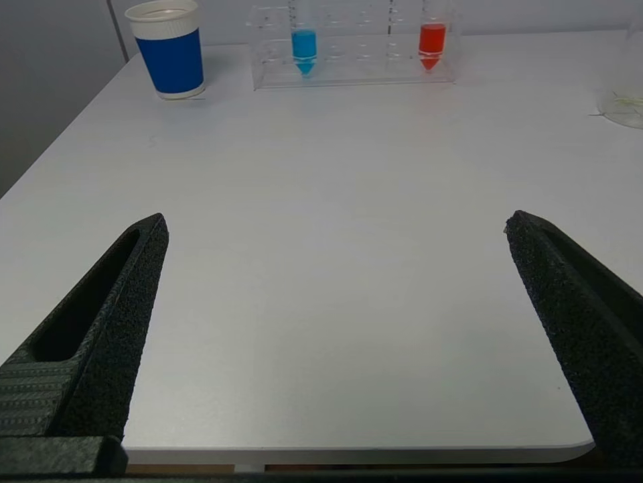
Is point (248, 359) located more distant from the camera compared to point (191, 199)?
no
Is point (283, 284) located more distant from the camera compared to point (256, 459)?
yes
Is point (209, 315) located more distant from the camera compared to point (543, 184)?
no
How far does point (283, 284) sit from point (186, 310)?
6.4cm
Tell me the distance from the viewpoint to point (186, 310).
27.0cm
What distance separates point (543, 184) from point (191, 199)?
28.8cm
